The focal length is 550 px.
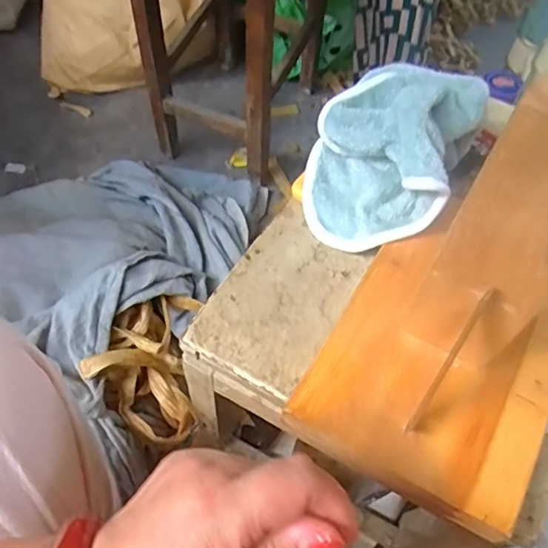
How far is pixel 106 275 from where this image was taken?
30.56 inches

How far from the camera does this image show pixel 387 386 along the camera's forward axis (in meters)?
0.335

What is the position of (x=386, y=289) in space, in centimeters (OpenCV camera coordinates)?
(7.6, 1.1, 37.4)

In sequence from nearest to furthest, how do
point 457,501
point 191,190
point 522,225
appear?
point 522,225
point 457,501
point 191,190

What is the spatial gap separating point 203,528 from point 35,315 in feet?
2.116

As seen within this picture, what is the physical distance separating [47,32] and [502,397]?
1.111 metres

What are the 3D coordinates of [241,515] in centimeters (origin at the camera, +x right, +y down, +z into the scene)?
(-1.3, 9.3, 21.3)

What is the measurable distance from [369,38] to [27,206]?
2.131 ft

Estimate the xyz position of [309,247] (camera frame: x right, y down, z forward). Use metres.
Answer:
(0.027, -0.020, 0.420)

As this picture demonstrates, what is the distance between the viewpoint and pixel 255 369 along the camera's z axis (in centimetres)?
36.8

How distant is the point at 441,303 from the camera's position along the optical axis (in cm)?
31.1

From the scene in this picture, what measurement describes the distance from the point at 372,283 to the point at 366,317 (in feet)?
0.090

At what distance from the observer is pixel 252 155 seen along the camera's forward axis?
0.972 metres

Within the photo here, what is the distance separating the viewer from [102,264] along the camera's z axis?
2.621ft

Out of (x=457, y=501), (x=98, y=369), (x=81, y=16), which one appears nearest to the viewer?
(x=457, y=501)

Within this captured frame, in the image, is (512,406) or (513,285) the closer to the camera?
(513,285)

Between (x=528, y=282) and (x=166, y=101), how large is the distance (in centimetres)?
81.2

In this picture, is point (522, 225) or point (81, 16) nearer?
point (522, 225)

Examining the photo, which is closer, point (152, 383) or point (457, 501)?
point (457, 501)

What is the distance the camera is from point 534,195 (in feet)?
0.724

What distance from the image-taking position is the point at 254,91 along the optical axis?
0.838 m

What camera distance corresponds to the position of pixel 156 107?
0.956 m

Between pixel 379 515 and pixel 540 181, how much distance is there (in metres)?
0.473
